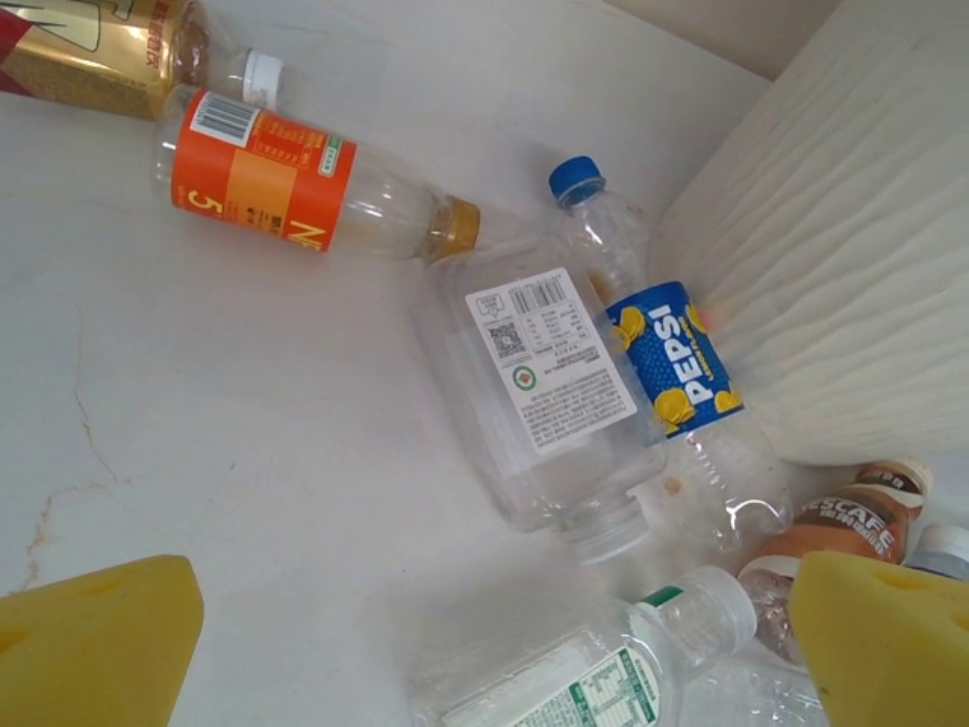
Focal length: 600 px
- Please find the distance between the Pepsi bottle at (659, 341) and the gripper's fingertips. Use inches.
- About 9.3 in.
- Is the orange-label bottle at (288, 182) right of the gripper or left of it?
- Left.
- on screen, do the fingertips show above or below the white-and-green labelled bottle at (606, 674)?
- Above.
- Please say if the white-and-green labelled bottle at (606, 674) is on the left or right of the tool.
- Right.
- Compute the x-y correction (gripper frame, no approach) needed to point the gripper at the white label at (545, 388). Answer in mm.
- 26 mm right, 63 mm down.
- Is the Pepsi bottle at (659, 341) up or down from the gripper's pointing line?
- Down.
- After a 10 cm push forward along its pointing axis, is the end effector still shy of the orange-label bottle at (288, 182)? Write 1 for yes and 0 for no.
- 1
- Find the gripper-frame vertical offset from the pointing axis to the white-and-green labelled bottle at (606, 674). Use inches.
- 5.7 in down.
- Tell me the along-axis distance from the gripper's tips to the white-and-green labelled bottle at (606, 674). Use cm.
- About 9.1 cm.
